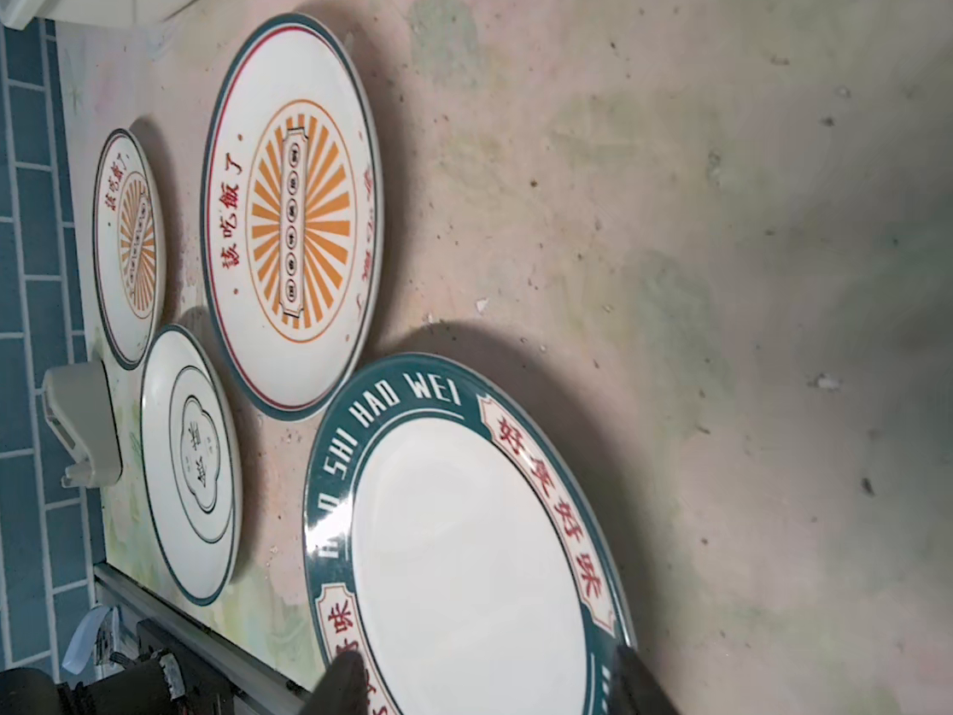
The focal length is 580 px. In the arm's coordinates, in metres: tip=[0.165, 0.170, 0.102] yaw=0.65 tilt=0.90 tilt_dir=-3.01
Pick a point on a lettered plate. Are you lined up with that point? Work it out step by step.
Lettered plate: at (191, 454)
Going straight down, the gripper lands at: (711, 531)
Error right in the image: about -0.373 m
Error up in the image: about -0.044 m, after correcting for the viewing angle (in raw pixels, the point is above the landing spot)
Image right, in the arm's axes = (cos(yaw), sin(yaw)) = (cos(0.65), sin(0.65)) = (0.796, 0.605)
Image up, in the arm's axes = (-sin(yaw), cos(yaw)) = (-0.605, 0.796)
Move = error right * image right + error up * image up = -0.373 * (0.796, 0.605) + (-0.044) * (-0.605, 0.796) = (-0.270, -0.261) m
New position = tip + move = (0.165, 0.170) + (-0.270, -0.261) = (-0.105, -0.091) m
Distance to move = sqrt((-0.270)^2 + (-0.261)^2) = 0.376 m
Lined up (within 0.02 m)? 0.376 >= 0.02, so no
